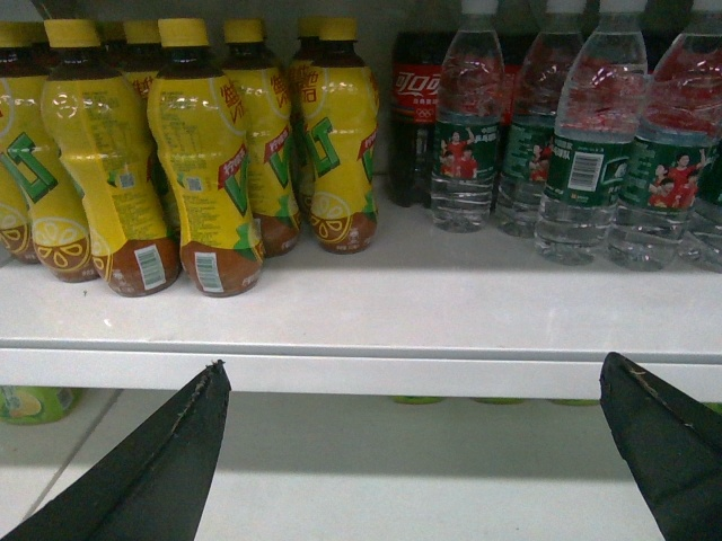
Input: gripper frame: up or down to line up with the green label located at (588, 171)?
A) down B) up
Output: A
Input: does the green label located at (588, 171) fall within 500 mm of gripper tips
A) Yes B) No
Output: A
